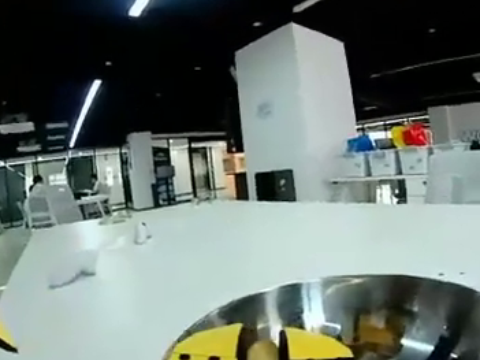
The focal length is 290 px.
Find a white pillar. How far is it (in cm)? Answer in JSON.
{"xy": [293, 71], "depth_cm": 295.3}
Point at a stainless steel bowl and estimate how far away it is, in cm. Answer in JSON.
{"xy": [435, 344], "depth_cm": 13.7}
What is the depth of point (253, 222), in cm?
98.6
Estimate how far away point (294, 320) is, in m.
0.190
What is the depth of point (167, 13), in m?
2.615
